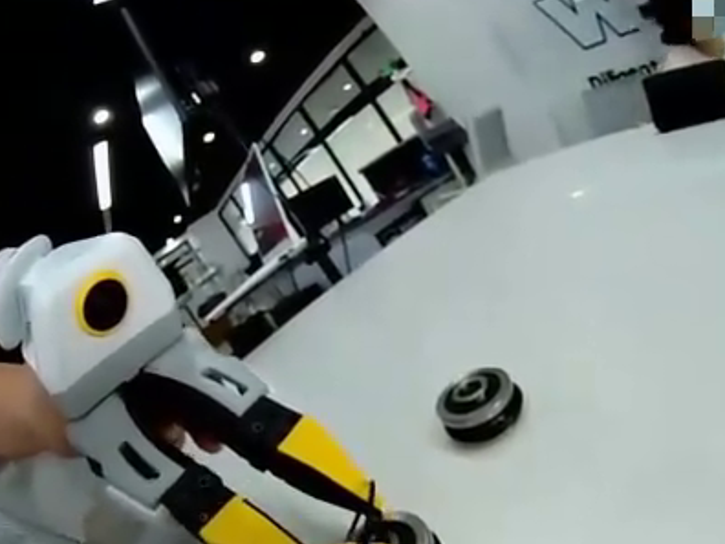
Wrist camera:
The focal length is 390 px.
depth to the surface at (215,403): 6in
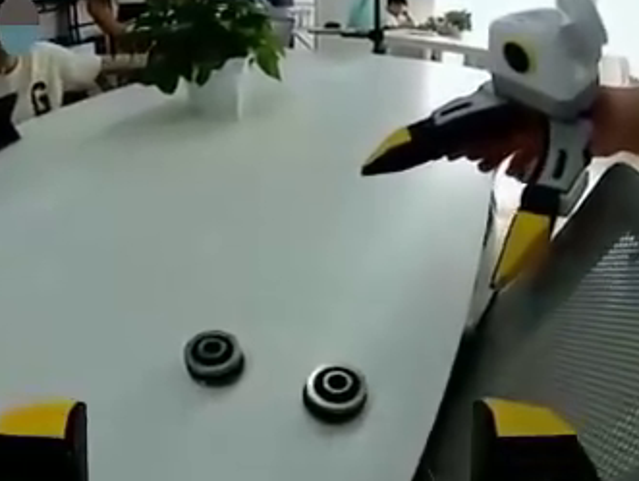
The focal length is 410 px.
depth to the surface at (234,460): 9in
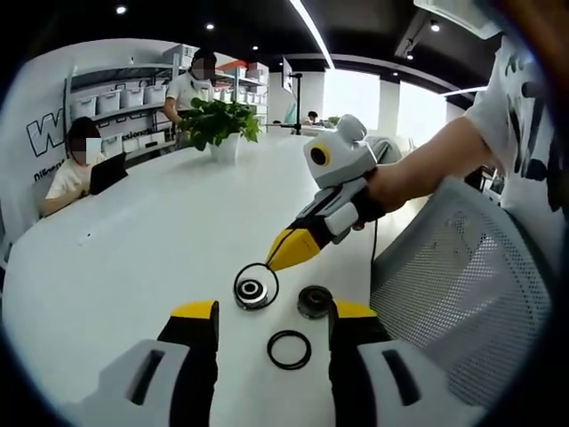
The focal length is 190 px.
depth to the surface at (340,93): 172in
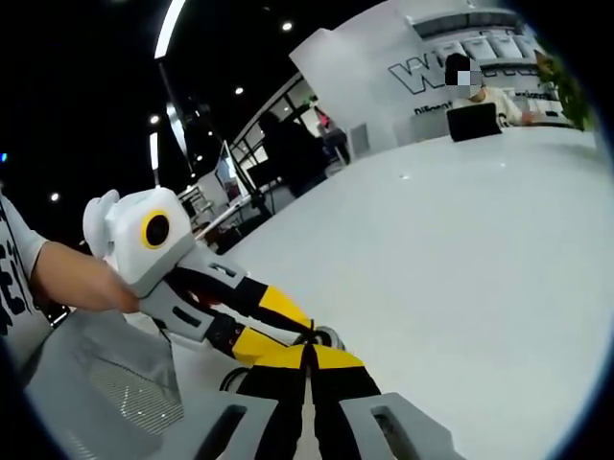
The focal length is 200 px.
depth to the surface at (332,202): 21in
